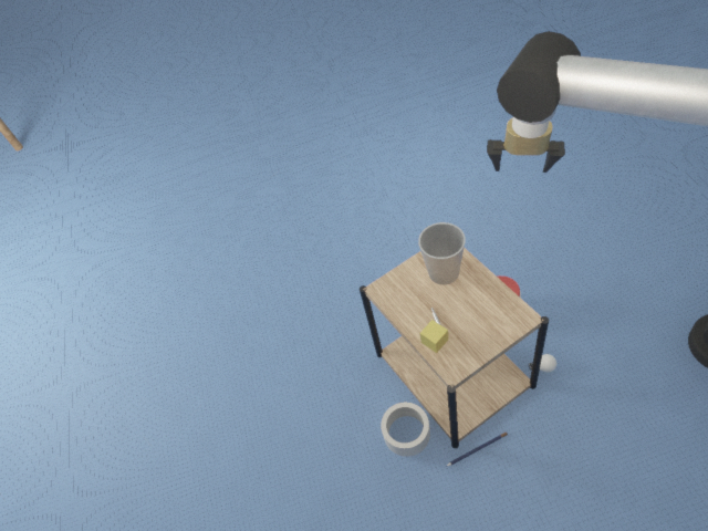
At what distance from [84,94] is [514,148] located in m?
1.75

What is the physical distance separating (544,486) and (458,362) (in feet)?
1.09

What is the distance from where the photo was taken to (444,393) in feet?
4.16

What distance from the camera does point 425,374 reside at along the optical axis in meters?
1.30

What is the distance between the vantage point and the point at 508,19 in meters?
2.06

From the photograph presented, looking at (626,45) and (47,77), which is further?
(47,77)

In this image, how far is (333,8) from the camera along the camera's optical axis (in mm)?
2286

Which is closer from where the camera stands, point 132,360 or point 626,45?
point 132,360

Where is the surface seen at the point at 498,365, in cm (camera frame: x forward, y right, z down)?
(128.6, 31.1, 21.6)

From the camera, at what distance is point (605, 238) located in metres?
1.46

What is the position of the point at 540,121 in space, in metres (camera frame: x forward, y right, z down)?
(0.980, 0.306, -0.237)

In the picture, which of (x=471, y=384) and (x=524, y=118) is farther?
(x=471, y=384)

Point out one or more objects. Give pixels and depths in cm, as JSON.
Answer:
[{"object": "cup", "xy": [443, 246], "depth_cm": 113.0}, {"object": "cube", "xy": [434, 336], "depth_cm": 102.6}]

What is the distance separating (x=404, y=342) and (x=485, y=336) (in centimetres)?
33.1

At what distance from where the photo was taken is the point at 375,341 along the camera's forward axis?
1300mm

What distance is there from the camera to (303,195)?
1710 mm

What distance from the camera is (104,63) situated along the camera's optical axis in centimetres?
231.2

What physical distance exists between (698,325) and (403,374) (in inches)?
24.63
